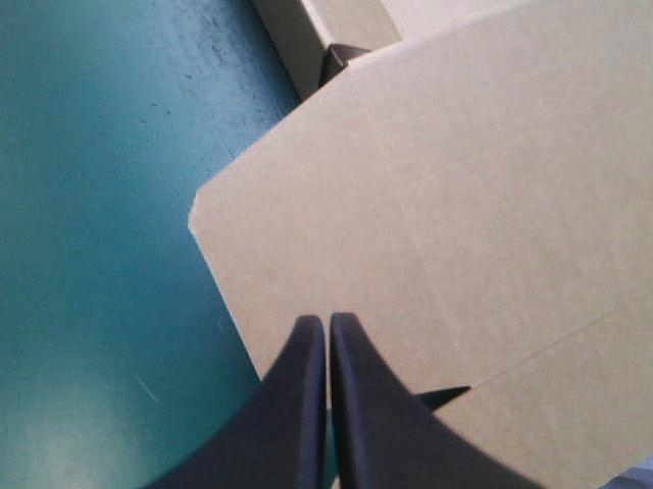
- range to pixel x=412, y=425 (m): 0.072
- depth reading for pixel x=146, y=440 (m): 0.288
- distance camera to pixel x=37, y=102 (m): 0.325
- depth reading for pixel x=182, y=165 (m): 0.324
- 3D distance between pixel x=44, y=150 and pixel x=412, y=425 (m): 0.318
